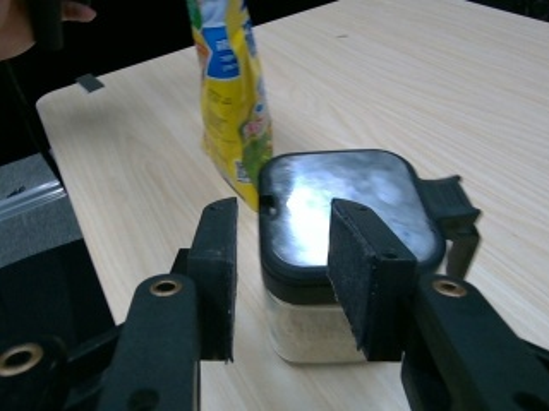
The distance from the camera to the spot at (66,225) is 109.2 centimeters.
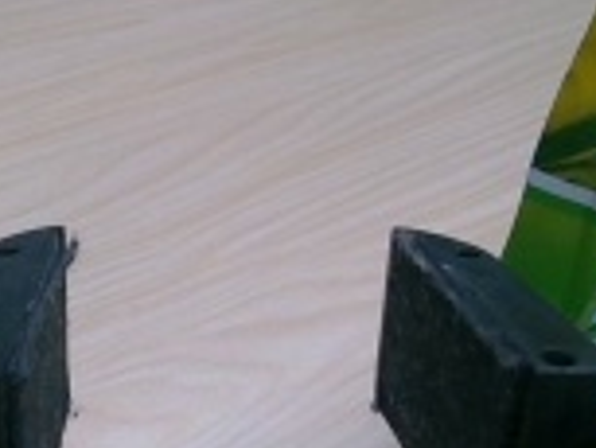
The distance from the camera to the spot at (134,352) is 27.1 centimeters.
